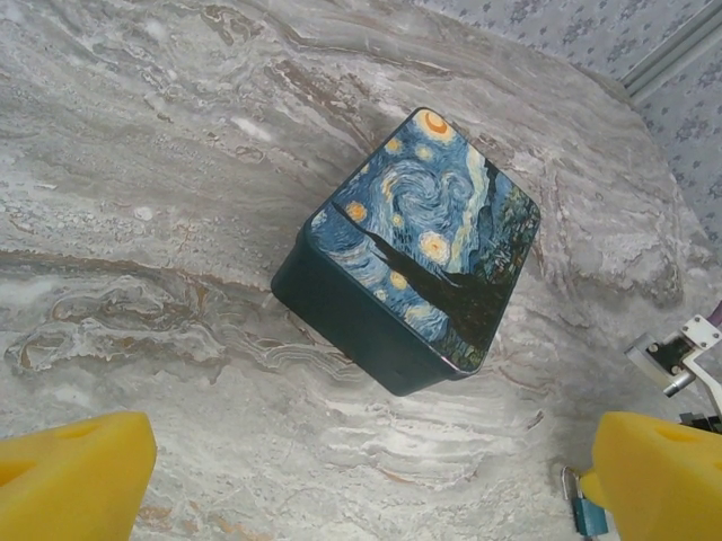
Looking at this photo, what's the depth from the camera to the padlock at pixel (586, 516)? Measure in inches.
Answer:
It's 12.5 inches away.
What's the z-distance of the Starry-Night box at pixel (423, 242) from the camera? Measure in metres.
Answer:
0.274 metres, roughly.
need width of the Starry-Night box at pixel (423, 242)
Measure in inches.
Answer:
Best guess: 5.0 inches.
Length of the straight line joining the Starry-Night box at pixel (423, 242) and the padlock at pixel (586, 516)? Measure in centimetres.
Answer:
About 23.5 centimetres apart.
